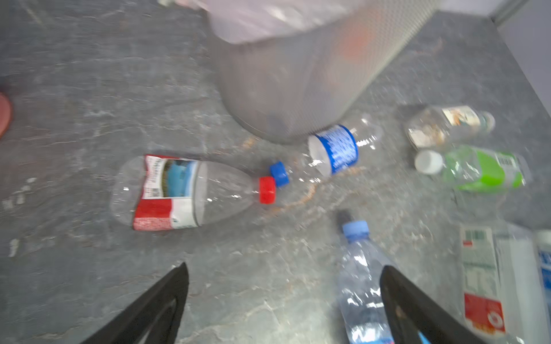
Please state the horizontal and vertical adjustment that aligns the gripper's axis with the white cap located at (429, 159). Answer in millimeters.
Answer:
226 mm to the right / 29 mm down
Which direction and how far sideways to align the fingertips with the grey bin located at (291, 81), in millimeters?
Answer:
15 mm to the right
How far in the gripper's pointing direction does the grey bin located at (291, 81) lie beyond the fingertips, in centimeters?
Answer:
13.9 cm
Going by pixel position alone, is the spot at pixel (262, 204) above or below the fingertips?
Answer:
above
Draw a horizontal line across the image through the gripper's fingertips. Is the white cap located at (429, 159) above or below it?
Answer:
above
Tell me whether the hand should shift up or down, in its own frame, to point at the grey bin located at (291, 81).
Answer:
up
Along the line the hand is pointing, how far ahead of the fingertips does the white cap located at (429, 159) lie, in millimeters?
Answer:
199 mm
